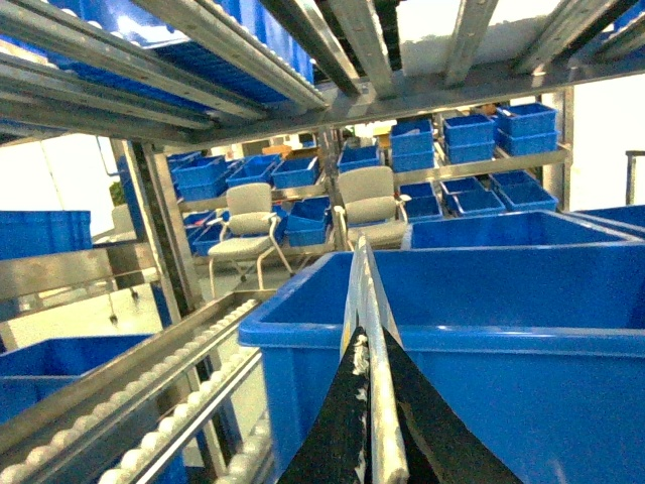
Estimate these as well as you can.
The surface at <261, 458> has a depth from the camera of 482 mm.
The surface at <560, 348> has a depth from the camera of 275 mm.
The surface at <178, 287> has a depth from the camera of 1036 mm.
